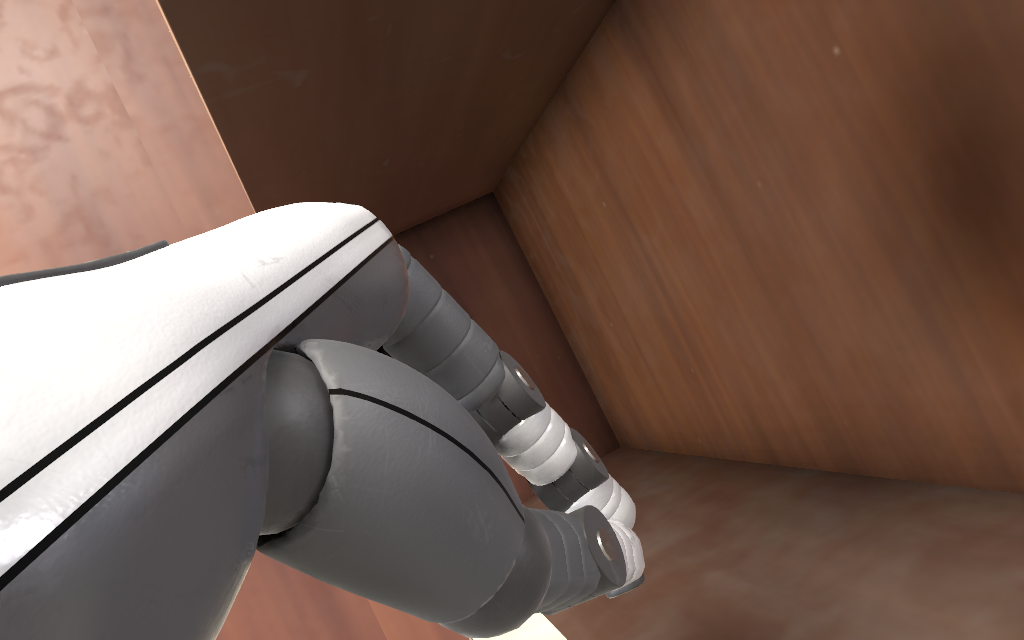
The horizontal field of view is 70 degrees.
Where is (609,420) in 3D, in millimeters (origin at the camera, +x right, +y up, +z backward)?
(93, -95, -689)

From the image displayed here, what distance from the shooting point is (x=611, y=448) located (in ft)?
2.27

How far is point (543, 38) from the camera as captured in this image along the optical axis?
0.38 meters

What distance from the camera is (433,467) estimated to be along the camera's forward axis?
3.59 inches

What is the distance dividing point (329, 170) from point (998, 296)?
0.33 m

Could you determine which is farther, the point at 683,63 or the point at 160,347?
the point at 683,63

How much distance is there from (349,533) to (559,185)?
0.48 m

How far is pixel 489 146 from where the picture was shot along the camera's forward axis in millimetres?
532

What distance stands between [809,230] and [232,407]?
11.82 inches

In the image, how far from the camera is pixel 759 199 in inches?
13.52

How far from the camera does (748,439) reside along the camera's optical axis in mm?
458

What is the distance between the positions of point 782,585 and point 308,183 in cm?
32.0

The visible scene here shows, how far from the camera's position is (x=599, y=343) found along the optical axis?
0.62 m

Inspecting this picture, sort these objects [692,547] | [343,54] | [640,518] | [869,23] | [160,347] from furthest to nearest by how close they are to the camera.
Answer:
[640,518], [692,547], [343,54], [869,23], [160,347]

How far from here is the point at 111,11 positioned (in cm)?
64.2

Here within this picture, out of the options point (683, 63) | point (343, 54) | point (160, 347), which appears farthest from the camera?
point (683, 63)

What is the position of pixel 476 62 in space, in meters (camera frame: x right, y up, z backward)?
(-0.018, 0.130, -0.365)

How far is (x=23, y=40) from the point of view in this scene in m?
0.62

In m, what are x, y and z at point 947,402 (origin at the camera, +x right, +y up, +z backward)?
(0.176, -0.033, -0.294)

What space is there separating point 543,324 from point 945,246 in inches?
17.72

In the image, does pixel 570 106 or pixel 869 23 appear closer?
pixel 869 23

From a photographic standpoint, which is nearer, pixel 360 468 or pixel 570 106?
pixel 360 468

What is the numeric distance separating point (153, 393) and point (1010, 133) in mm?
250
